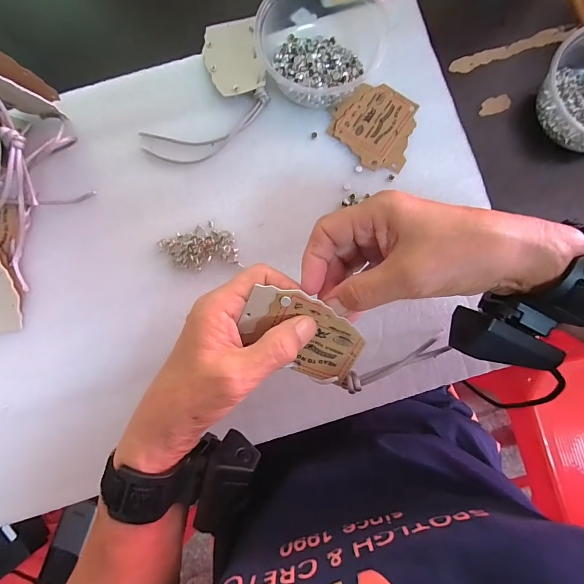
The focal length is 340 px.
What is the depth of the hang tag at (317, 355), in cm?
22.6
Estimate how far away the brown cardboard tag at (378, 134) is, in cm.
32.0
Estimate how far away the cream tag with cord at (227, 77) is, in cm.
32.2
